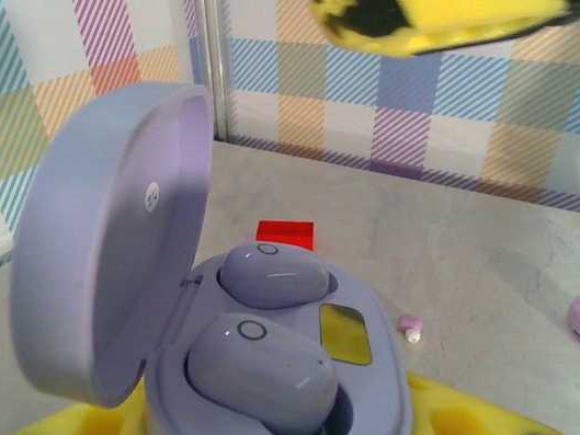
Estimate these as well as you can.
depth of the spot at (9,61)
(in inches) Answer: 18.1 inches
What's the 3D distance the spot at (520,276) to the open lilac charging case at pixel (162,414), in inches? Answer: 18.8 inches
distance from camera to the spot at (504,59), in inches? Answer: 23.3 inches
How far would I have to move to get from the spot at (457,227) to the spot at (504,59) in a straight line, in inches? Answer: 9.8 inches
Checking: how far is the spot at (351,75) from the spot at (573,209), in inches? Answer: 15.3 inches
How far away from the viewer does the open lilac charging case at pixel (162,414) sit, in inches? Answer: 2.1 inches
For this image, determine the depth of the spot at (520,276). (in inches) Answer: 17.8 inches
